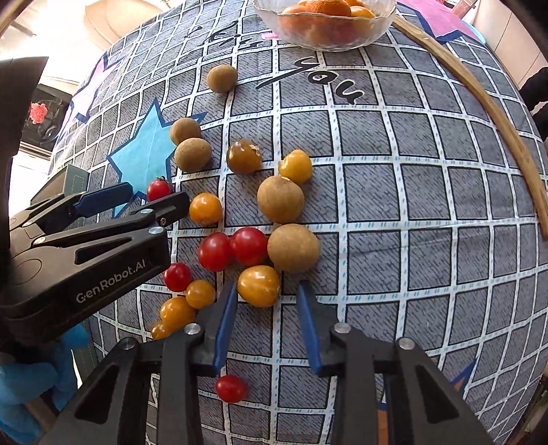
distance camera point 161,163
I'd say 16.9 centimetres.
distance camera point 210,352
I'd say 6.6 centimetres.
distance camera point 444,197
I'd say 11.5 centimetres.
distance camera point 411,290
I'd say 11.3 centimetres.
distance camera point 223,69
I'd say 14.4 centimetres.
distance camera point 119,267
I'd say 7.1 centimetres.
